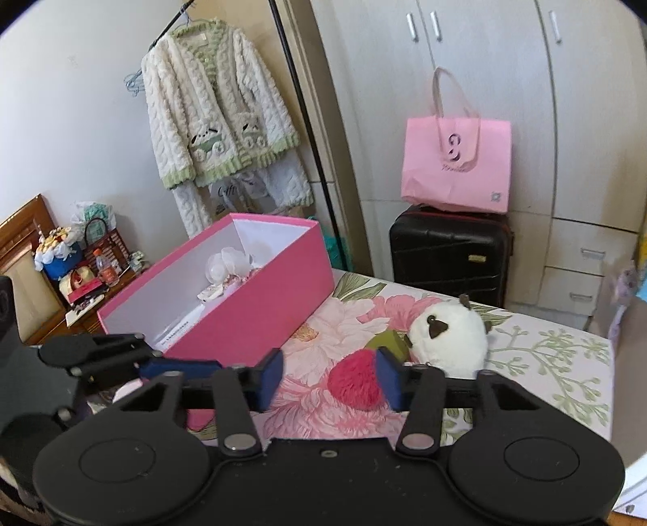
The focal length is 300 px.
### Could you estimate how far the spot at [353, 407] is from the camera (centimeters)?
27.9 cm.

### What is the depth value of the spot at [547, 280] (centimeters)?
86.1 cm.

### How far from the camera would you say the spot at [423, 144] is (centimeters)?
76.2 cm.

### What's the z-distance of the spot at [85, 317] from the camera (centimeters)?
94.0 cm.

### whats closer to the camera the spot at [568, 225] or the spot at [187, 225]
The spot at [568, 225].

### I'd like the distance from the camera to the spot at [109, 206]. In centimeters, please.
114.1 cm.

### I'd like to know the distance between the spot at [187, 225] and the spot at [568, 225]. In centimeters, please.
133.2 cm.

